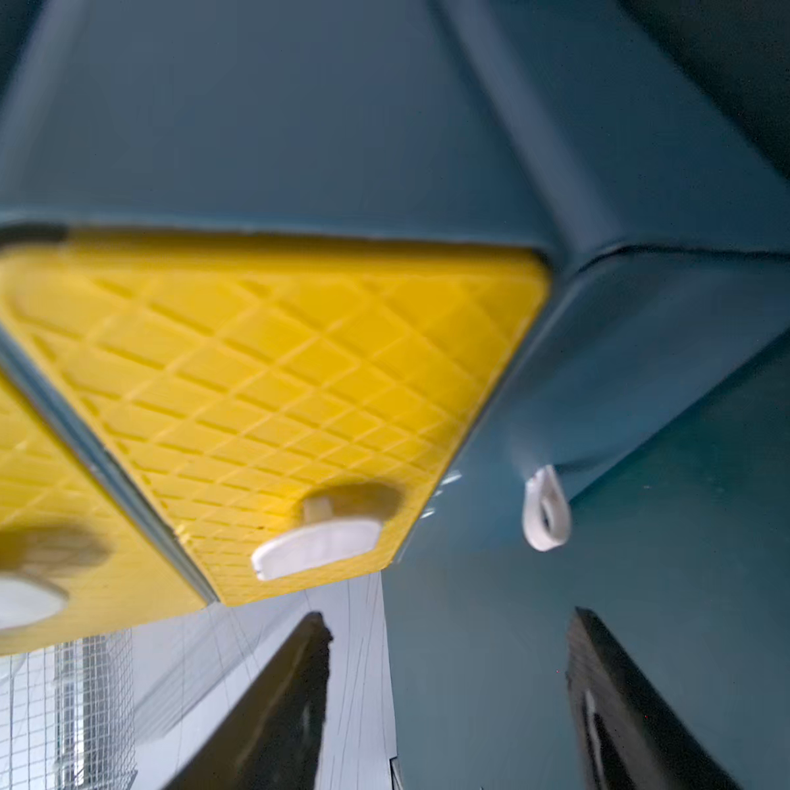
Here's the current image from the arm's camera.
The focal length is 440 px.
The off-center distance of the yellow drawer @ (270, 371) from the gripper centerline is 1.0 inches left.
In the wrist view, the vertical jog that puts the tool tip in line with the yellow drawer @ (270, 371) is 2.3 inches up.
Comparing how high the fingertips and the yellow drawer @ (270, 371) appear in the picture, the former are lower.
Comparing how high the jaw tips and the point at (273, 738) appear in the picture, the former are higher.
